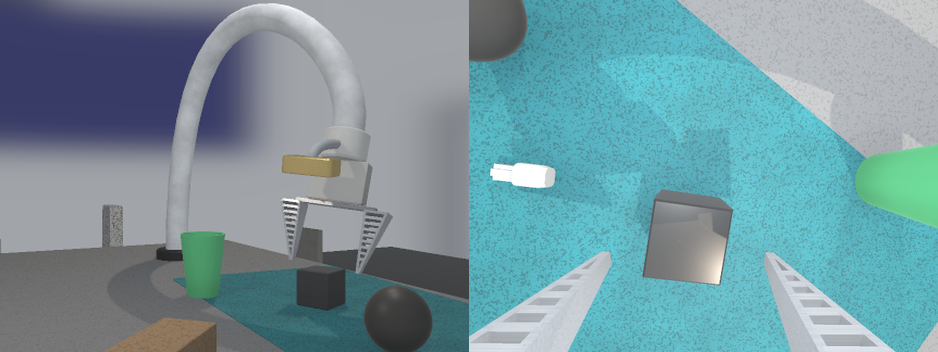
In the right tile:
For alignment with the plug, the direction of travel is left.
Pointing the TCP at the plug means moving it in the image up.
